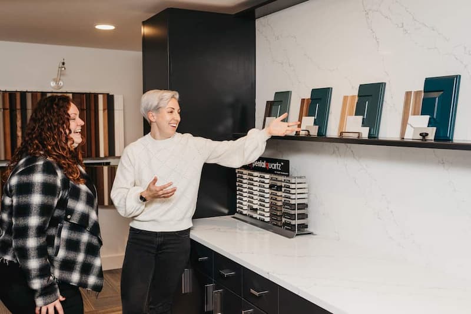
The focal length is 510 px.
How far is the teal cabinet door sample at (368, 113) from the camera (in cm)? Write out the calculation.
Opposite edges: (376, 82), (369, 137)
Actual size ≈ 26.6 cm
Apparent size = sqrt((376 - 369)^2 + (137 - 82)^2) = 55 px
Distance from the camera = focal length * actual size / apparent size = 510 * 26.6 / 55 = 246.7 cm
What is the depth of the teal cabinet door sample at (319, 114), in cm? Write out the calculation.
Opposite edges: (324, 87), (318, 135)
Actual size ≈ 26.8 cm
Apparent size = sqrt((324 - 318)^2 + (135 - 87)^2) = 48 px
Distance from the camera = focal length * actual size / apparent size = 510 * 26.8 / 48 = 284.8 cm
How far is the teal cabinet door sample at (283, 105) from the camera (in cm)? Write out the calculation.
Opposite edges: (279, 91), (279, 116)
Actual size ≈ 15.5 cm
Apparent size = 116 - 91 = 25 px
Distance from the camera = focal length * actual size / apparent size = 510 * 15.5 / 25 = 316.2 cm
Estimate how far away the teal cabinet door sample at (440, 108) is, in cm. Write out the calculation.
Opposite edges: (443, 76), (435, 140)
Actual size ≈ 26.1 cm
Apparent size = sqrt((443 - 435)^2 + (140 - 76)^2) = 64 px
Distance from the camera = focal length * actual size / apparent size = 510 * 26.1 / 64 = 208.0 cm
